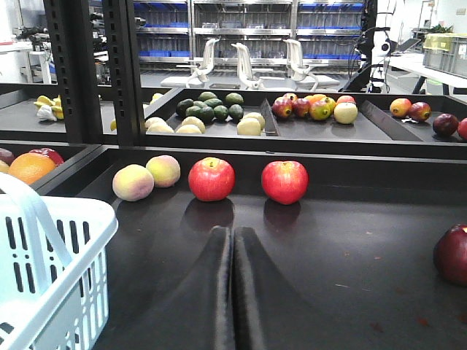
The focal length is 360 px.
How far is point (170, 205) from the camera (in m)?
0.745
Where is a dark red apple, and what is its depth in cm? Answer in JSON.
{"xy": [419, 112], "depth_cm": 135.3}
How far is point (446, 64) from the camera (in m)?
2.220
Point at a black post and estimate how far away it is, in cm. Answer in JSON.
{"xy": [68, 23], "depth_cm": 82.9}
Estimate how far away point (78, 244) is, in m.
0.455
